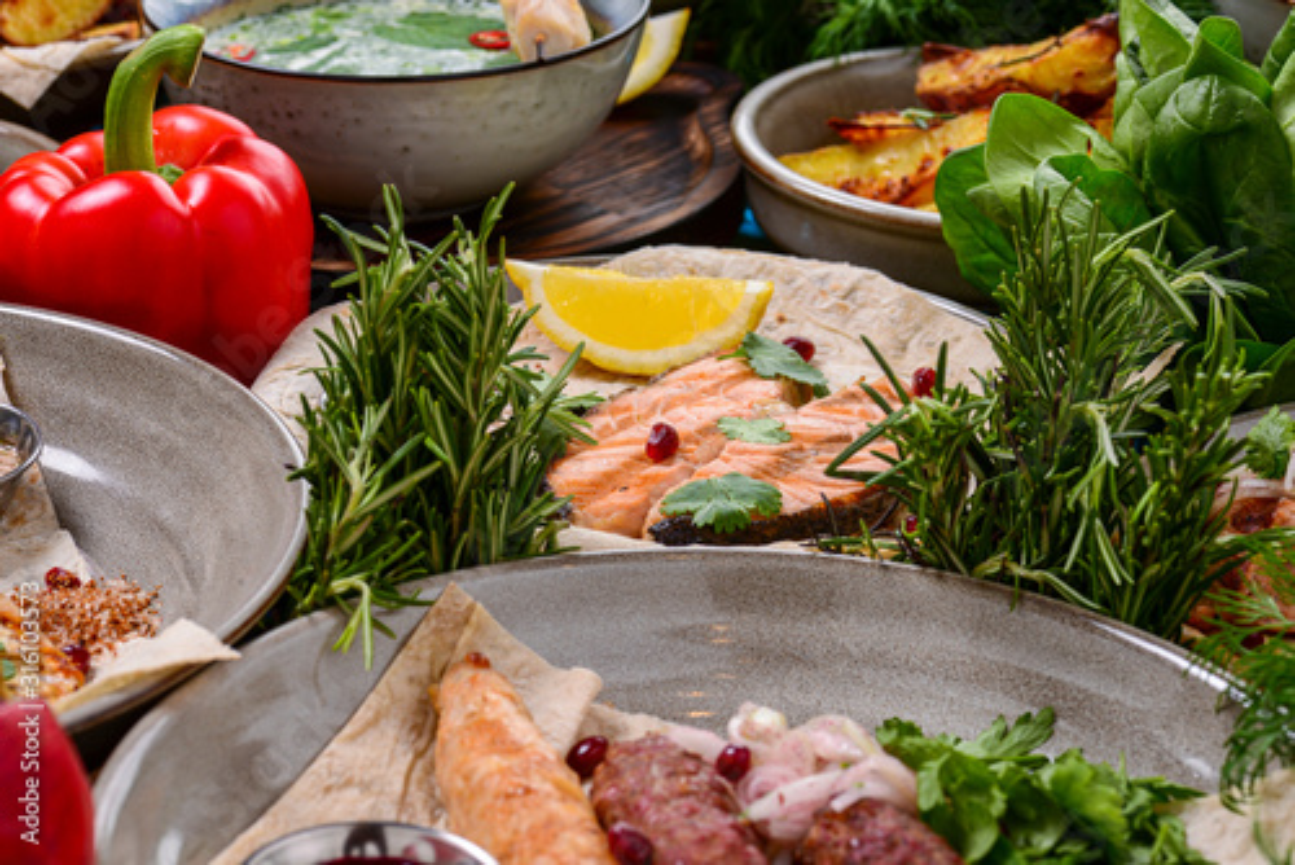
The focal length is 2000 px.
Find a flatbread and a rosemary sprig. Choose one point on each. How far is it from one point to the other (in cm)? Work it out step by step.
Flatbread: pixel (791, 314), depth ~ 71.7 cm
Rosemary sprig: pixel (423, 426), depth ~ 51.7 cm
Offset across the image ~ 11.7 cm
Depth offset = 71.7 - 51.7 = 20.0 cm
Distance = sqrt(offset across the image**2 + depth offset**2) = sqrt(11.7**2 + 20.0**2) = 23.2 cm
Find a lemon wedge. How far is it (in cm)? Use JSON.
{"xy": [638, 314], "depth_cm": 69.5}
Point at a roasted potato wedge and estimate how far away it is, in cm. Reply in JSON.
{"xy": [892, 156], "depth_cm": 84.6}
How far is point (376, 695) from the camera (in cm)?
50.6
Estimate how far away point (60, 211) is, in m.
0.65
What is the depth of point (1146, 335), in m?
0.52
